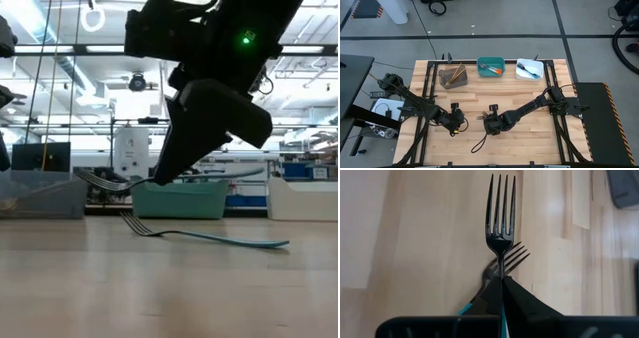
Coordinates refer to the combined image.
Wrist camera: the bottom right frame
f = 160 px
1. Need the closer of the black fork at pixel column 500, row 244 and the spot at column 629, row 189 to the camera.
the black fork at pixel column 500, row 244
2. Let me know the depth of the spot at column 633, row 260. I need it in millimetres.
roughly 301 millimetres
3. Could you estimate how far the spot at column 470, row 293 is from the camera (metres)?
roughly 0.152 metres
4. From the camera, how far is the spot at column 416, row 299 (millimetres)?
roughly 131 millimetres
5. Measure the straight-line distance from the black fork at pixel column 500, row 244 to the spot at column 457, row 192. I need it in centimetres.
roughly 8.1 centimetres
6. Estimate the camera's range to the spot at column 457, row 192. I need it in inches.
roughly 6.2 inches
